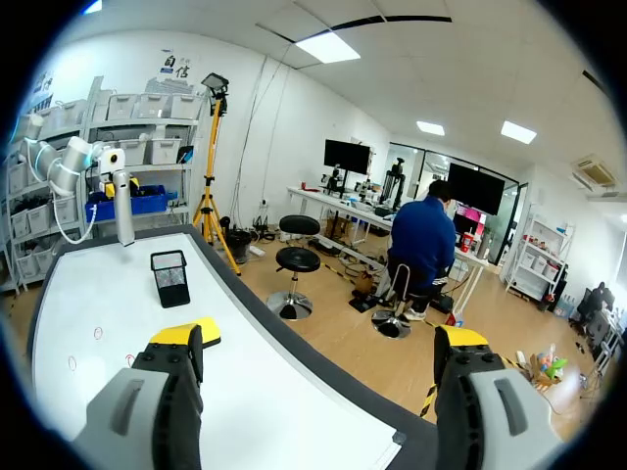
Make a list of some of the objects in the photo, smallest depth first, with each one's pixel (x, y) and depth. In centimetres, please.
1. black mesh pen holder: [168, 267], 31.7 cm
2. white storage bin: [184, 106], 122.3 cm
3. white storage bin: [164, 151], 131.2 cm
4. black monitor: [473, 188], 149.5 cm
5. yellow tripod: [207, 211], 172.4 cm
6. black trash can: [238, 242], 189.7 cm
7. black monitor: [350, 157], 235.2 cm

